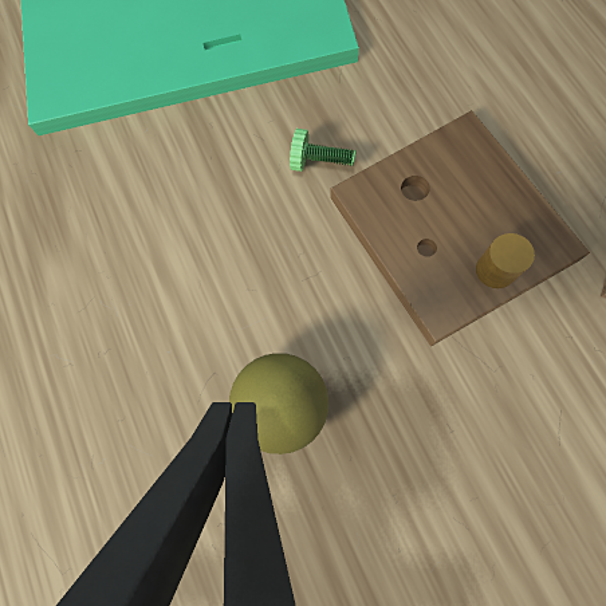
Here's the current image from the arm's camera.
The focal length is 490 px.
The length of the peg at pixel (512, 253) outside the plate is 1.9 cm.
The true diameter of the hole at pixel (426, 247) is 0.9 cm.
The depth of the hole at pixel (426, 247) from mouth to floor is 0.6 cm.
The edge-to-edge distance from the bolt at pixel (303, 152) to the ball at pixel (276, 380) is 9.3 cm.
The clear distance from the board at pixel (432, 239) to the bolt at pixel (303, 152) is 0.5 cm.
